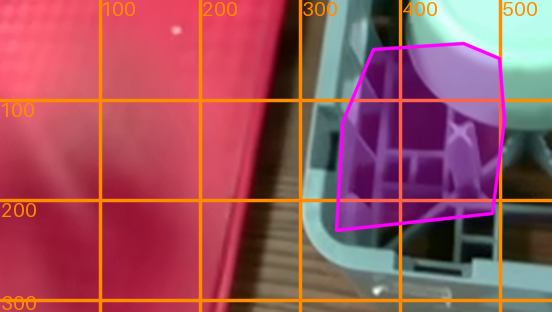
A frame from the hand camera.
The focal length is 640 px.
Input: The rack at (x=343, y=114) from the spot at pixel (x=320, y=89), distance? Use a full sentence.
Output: Between the rack at (x=343, y=114) and the spot at pixel (x=320, y=89), the distance is 1.9 cm.
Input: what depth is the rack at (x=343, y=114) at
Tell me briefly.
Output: The rack at (x=343, y=114) is at a depth of 29.7 cm.
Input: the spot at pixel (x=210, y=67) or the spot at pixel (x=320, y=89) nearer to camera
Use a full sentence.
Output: Between the spot at pixel (x=210, y=67) and the spot at pixel (x=320, y=89), the one more in the foreground is the spot at pixel (x=320, y=89).
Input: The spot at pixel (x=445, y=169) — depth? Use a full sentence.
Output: The spot at pixel (x=445, y=169) lies at roughly 34.1 cm from the camera.
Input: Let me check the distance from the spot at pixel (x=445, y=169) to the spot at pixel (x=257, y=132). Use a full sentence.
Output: The segment joining the spot at pixel (x=445, y=169) and the spot at pixel (x=257, y=132) has a length of 11.5 cm.
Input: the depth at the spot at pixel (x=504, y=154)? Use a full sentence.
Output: From the lens, the spot at pixel (x=504, y=154) is about 33.2 cm away.
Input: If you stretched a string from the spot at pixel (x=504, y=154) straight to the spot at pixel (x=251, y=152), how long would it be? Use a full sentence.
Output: The estimated distance from the spot at pixel (x=251, y=152) to the spot at pixel (x=504, y=154) is 14.2 cm.
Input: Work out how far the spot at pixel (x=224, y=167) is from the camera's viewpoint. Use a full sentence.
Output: Measured from the camera, the spot at pixel (x=224, y=167) is 40.5 cm away.
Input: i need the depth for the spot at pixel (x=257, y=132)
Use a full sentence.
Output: The z-distance from the camera to the spot at pixel (x=257, y=132) is 39.3 cm.
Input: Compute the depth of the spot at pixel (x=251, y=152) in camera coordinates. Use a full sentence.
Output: The spot at pixel (x=251, y=152) lies at roughly 39.0 cm from the camera.
